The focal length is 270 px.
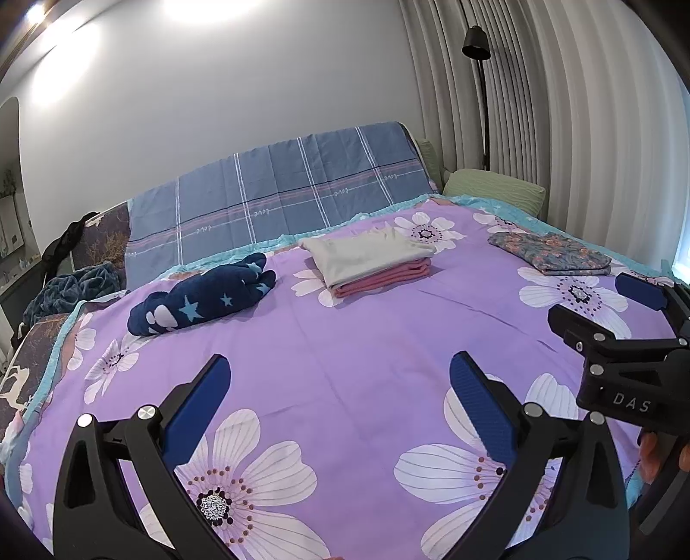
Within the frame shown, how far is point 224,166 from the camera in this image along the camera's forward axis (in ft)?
3.457

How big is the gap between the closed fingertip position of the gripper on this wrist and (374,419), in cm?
18.1

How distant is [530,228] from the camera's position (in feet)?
2.397

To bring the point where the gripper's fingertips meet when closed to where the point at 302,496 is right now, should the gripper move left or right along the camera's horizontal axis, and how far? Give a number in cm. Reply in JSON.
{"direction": "left", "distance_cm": 3.9}

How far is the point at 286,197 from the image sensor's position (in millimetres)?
1088

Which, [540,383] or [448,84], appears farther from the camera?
[448,84]

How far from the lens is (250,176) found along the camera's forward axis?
1.066 metres

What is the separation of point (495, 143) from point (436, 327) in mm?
1192

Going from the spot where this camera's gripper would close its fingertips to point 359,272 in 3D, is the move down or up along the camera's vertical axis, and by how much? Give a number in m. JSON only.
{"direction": "up", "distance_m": 0.050}

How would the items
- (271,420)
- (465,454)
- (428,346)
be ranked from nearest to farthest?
(465,454) < (271,420) < (428,346)

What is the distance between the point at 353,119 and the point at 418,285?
4.158 ft

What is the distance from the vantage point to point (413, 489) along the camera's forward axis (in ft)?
0.621

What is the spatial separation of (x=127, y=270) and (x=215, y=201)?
48.6 cm

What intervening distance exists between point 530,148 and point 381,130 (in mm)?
760

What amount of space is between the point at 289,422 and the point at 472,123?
1.534 m

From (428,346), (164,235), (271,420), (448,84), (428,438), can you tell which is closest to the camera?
(428,438)

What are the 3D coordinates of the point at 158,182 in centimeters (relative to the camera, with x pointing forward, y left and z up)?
(107.8, 96.0, 51.7)

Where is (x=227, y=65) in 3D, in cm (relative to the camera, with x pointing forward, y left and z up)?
(97.2, 62.1, 115.6)

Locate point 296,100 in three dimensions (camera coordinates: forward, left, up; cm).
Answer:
(118.5, 25.2, 97.6)

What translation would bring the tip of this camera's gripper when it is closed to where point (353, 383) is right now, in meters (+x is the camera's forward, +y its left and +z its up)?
(0.179, -0.013, -0.090)

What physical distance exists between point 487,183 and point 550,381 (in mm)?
1052

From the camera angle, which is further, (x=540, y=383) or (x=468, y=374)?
(x=540, y=383)

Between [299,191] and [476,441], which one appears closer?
[476,441]

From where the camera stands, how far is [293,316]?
1.493 ft

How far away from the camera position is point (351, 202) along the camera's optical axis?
1150 mm

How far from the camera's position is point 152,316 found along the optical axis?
48.1cm

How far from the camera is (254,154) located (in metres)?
1.089
